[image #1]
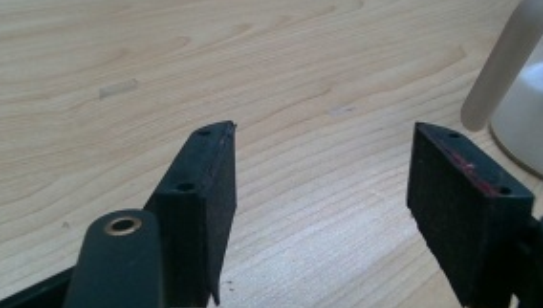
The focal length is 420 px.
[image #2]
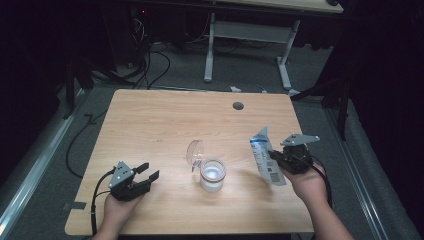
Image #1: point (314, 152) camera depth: 21.0 cm
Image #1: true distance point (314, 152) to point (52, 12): 21.7 cm
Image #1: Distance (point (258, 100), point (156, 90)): 5.8 cm
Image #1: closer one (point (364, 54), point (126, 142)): point (126, 142)
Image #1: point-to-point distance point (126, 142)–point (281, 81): 10.0 cm
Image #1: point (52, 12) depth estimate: 29.1 cm
